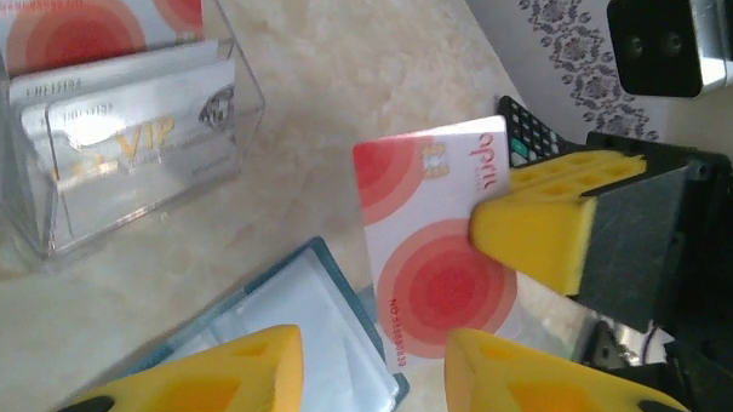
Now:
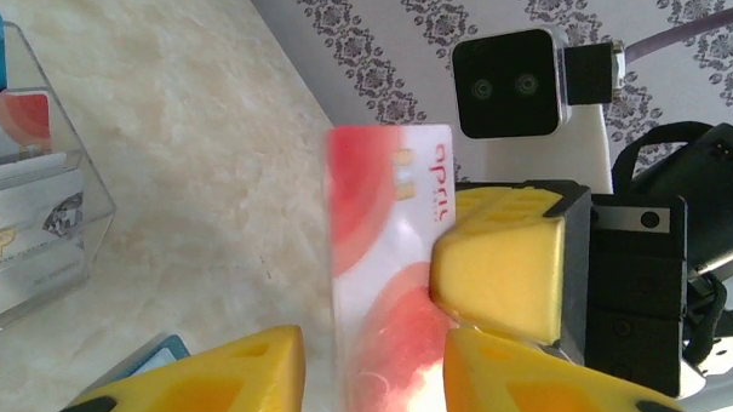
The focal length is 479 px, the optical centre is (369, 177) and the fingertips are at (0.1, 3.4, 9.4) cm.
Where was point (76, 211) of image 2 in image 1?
[228, 104]
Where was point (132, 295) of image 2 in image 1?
[280, 192]
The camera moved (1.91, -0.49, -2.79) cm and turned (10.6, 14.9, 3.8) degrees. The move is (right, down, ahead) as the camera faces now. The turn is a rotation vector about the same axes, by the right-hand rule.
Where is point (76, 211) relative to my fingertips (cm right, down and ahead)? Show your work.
In image 1: (228, 104)
Lens distortion: small
Without the rotation = (228, 104) rotated by (-10.6, -14.9, -3.8) degrees = (78, 205)
Disparity in y = 205 - 211 = -6 px, too small to triangulate
Depth by eye ≈ 23.0 cm
Right of the camera ≈ -14.3 cm
Down from the camera ≈ 1.7 cm
Offset = (right, down, depth) - fingertips = (-14.3, 1.7, 23.0) - (0.1, 3.4, 9.4) = (-14.4, -1.7, 13.6) cm
Would the fingertips close on that exact spot? no
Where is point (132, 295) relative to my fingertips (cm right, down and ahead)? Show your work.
In image 1: (280, 192)
Lens distortion: small
Without the rotation = (280, 192) rotated by (-10.6, -14.9, -3.8) degrees = (141, 299)
Disparity in x = 141 - 132 = 9 px, too small to triangulate
Depth by eye ≈ 26.9 cm
Right of the camera ≈ -13.5 cm
Down from the camera ≈ 6.7 cm
Offset = (right, down, depth) - fingertips = (-13.5, 6.7, 26.9) - (0.1, 3.4, 9.4) = (-13.6, 3.3, 17.5) cm
Would the fingertips close on that exact spot? no
